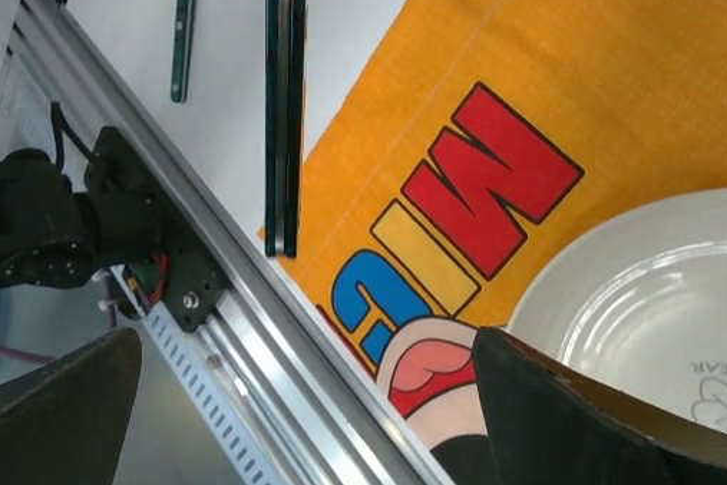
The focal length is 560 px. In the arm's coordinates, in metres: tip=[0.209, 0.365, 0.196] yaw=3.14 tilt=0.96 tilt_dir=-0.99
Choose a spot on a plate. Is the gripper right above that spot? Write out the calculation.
Plate: pixel (658, 303)
Going straight down, the gripper lands at: (525, 270)
Error right in the image: about 0.062 m
Error up in the image: about -0.009 m
Image right, in the arm's axes = (cos(yaw), sin(yaw)) = (cos(3.14), sin(3.14)) = (-1.000, 0.002)
Image up, in the arm's axes = (-sin(yaw), cos(yaw)) = (-0.002, -1.000)
Move = error right * image right + error up * image up = 0.062 * (-1.000, 0.002) + (-0.009) * (-0.002, -1.000) = (-0.062, 0.009) m
New position = tip + move = (0.209, 0.365) + (-0.062, 0.009) = (0.147, 0.374) m
Length of the move = sqrt((-0.062)^2 + 0.009^2) = 0.063 m
Lined up (within 0.02 m)? 0.063 >= 0.02, so no
